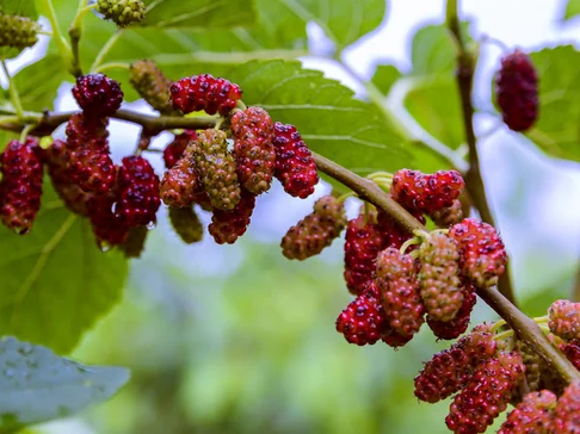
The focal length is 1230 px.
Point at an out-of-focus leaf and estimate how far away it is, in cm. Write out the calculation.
Pixel: (322, 113)
Edges: (241, 66), (408, 163)
Size in the image = √((408 − 241)² + (163 − 66)²) = 193 px
True size ≈ 5.3 cm
Distance = focal length × true size / size in the image = 1230 × 5.3 / 193 = 33.8 cm
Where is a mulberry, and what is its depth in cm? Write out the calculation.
Pixel: (19, 186)
Edges: (16, 231), (23, 143)
Size in the image = √((23 − 16)² + (231 − 143)²) = 88 px
True size ≈ 2.3 cm
Distance = focal length × true size / size in the image = 1230 × 2.3 / 88 = 32.1 cm
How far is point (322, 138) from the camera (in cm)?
34.1
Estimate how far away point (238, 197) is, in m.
0.28
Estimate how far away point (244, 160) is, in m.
0.28
